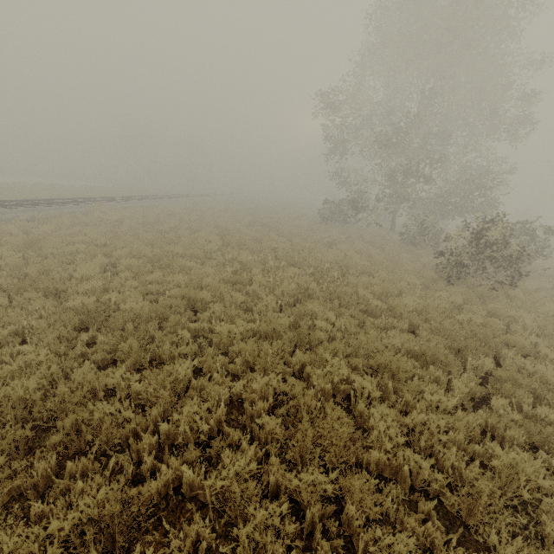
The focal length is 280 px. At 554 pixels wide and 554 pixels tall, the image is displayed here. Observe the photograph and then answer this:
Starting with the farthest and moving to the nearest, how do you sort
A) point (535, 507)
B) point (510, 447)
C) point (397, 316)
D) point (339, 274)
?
point (339, 274) → point (397, 316) → point (510, 447) → point (535, 507)

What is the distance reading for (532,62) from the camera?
61.3 feet

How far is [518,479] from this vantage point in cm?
370

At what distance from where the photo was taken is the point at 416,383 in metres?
5.28

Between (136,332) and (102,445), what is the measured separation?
2.26m

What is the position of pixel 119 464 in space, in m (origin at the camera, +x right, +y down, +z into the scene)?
(-1.99, 2.37, 3.50)

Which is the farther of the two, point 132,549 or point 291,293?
point 291,293

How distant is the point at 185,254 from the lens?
12305 mm

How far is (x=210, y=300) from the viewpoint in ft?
25.0

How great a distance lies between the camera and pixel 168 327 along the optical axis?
240 inches

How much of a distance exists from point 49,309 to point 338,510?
6885mm

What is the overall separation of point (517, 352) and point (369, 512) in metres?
6.44

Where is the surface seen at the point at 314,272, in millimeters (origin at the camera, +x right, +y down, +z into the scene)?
(1515, -192, 11148)

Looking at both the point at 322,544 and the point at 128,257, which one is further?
the point at 128,257

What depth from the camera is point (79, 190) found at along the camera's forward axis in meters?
32.5

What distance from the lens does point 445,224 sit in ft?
103

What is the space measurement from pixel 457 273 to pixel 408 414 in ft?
30.6

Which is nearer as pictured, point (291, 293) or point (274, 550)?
point (274, 550)

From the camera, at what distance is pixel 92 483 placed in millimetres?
2998

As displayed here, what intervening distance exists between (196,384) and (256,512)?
88.7 inches

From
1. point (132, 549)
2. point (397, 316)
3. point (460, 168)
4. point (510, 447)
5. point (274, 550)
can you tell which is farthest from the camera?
point (460, 168)
